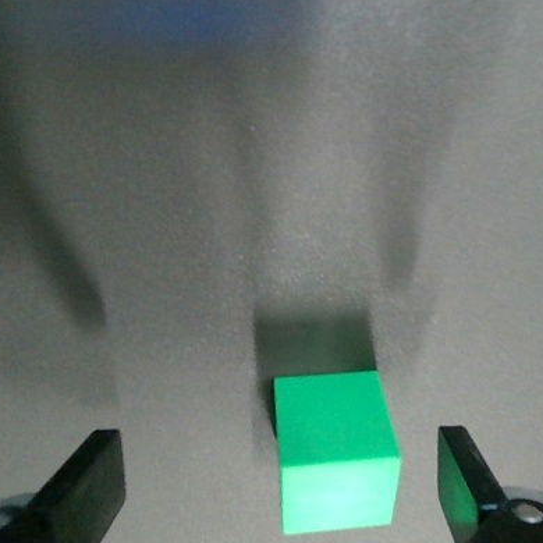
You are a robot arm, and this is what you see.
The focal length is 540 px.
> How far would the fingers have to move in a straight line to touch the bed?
The camera can't see the bed from here.
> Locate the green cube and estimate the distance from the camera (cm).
[337, 450], 16 centimeters
